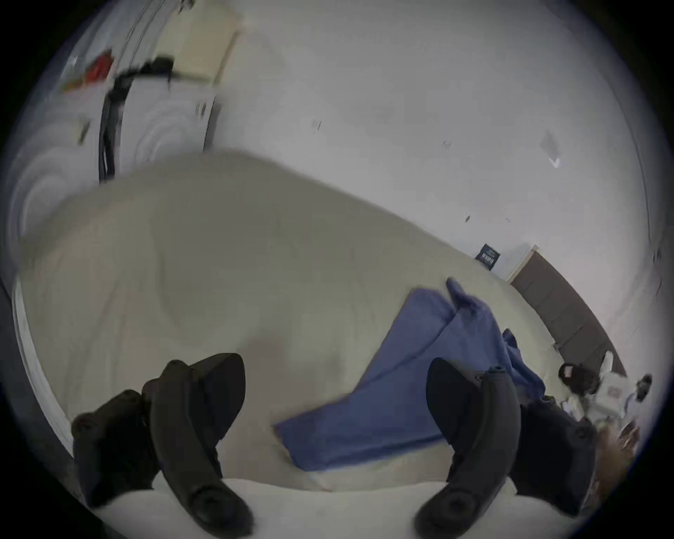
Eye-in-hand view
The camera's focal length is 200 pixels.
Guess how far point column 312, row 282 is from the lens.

Approximately 33.4 centimeters

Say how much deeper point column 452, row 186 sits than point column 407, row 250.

Approximately 27.0 centimeters

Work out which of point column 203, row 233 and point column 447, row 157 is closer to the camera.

Point column 203, row 233

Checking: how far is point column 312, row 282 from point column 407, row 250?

Approximately 40.2 centimeters

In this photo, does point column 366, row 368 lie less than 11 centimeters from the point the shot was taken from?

No

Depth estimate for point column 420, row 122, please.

Approximately 74.3 centimeters

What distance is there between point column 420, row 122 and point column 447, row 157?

Approximately 22.2 centimeters

